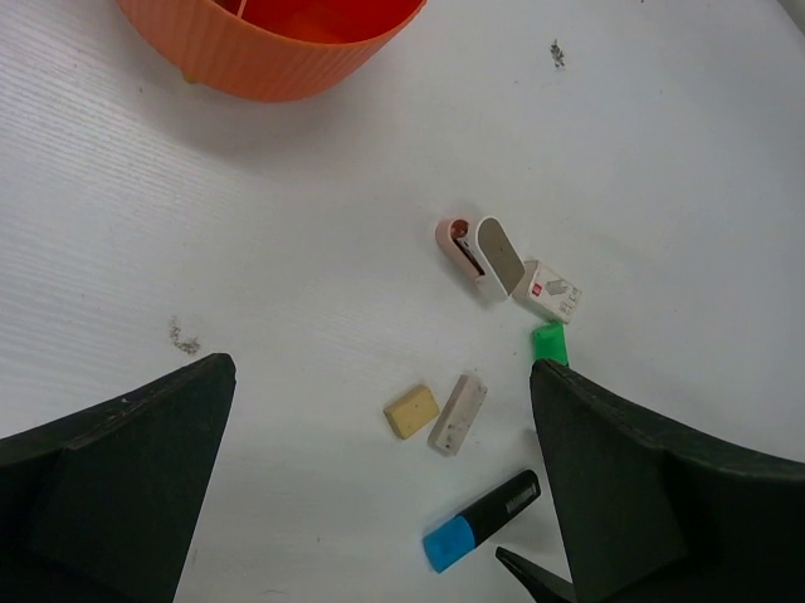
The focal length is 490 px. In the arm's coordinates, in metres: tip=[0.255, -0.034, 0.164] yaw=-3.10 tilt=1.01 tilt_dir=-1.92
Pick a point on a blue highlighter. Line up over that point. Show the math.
Blue highlighter: at (481, 518)
Spot straight below the gripper: (249, 341)
Gap right in the picture ~ 0.159 m
Gap up in the picture ~ -0.128 m
Picture right, in the arm's axes = (cos(yaw), sin(yaw)) = (cos(-3.10), sin(-3.10)) = (-0.999, -0.042)
Picture up, in the arm's axes = (-sin(yaw), cos(yaw)) = (0.042, -0.999)
Move = gap right * picture right + gap up * picture up = 0.159 * (-0.999, -0.042) + (-0.128) * (0.042, -0.999) = (-0.164, 0.121) m
Target = tip + move = (0.255, -0.034) + (-0.164, 0.121) = (0.091, 0.087) m
Distance to move = sqrt((-0.164)**2 + 0.121**2) = 0.204 m
Lined up before moving (within 0.02 m)? 0.204 >= 0.02, so no
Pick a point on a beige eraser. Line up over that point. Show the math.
Beige eraser: at (411, 410)
Spot straight below the gripper: (249, 341)
Gap right in the picture ~ 0.101 m
Gap up in the picture ~ -0.045 m
Picture right, in the arm's axes = (cos(yaw), sin(yaw)) = (cos(-3.10), sin(-3.10)) = (-0.999, -0.042)
Picture up, in the arm's axes = (-sin(yaw), cos(yaw)) = (0.042, -0.999)
Move = gap right * picture right + gap up * picture up = 0.101 * (-0.999, -0.042) + (-0.045) * (0.042, -0.999) = (-0.103, 0.041) m
Target = tip + move = (0.255, -0.034) + (-0.103, 0.041) = (0.152, 0.007) m
Distance to move = sqrt((-0.103)**2 + 0.041**2) = 0.111 m
Lined up before moving (within 0.02 m)? 0.111 >= 0.02, so no
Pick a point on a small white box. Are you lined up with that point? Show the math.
Small white box: at (551, 290)
Spot straight below the gripper: (249, 341)
Gap right in the picture ~ 0.221 m
Gap up in the picture ~ 0.035 m
Picture right, in the arm's axes = (cos(yaw), sin(yaw)) = (cos(-3.10), sin(-3.10)) = (-0.999, -0.042)
Picture up, in the arm's axes = (-sin(yaw), cos(yaw)) = (0.042, -0.999)
Move = gap right * picture right + gap up * picture up = 0.221 * (-0.999, -0.042) + 0.035 * (0.042, -0.999) = (-0.219, -0.044) m
Target = tip + move = (0.255, -0.034) + (-0.219, -0.044) = (0.036, -0.078) m
Distance to move = sqrt((-0.219)**2 + (-0.044)**2) = 0.223 m
Lined up (within 0.02 m)? 0.223 >= 0.02, so no
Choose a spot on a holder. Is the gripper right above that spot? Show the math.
Holder: at (272, 50)
Spot straight below the gripper: (249, 341)
Gap right in the picture ~ -0.015 m (measured in the arm's xy plane; from this camera angle, the point appears right of the landing spot)
Gap up in the picture ~ 0.122 m
Picture right, in the arm's axes = (cos(yaw), sin(yaw)) = (cos(-3.10), sin(-3.10)) = (-0.999, -0.042)
Picture up, in the arm's axes = (-sin(yaw), cos(yaw)) = (0.042, -0.999)
Move = gap right * picture right + gap up * picture up = -0.015 * (-0.999, -0.042) + 0.122 * (0.042, -0.999) = (0.020, -0.121) m
Target = tip + move = (0.255, -0.034) + (0.020, -0.121) = (0.275, -0.155) m
Distance to move = sqrt(0.020**2 + (-0.121)**2) = 0.123 m
Lined up (within 0.02 m)? 0.123 >= 0.02, so no
